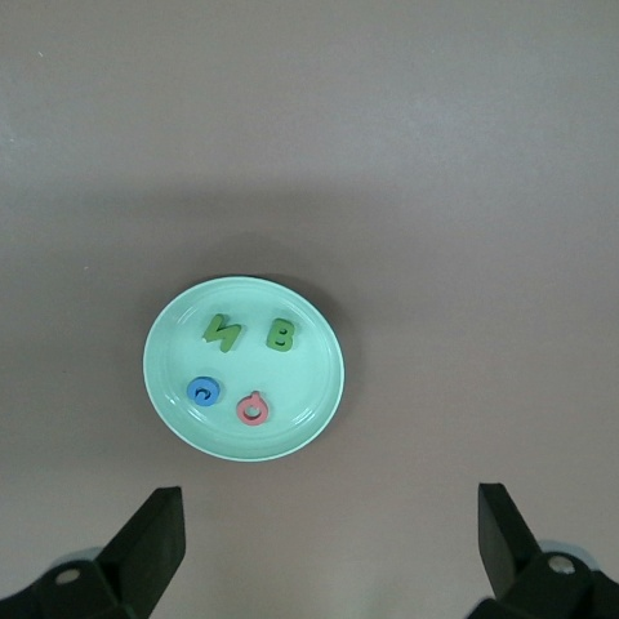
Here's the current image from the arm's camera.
The span of the mint green plate from edge to edge is 20 cm.
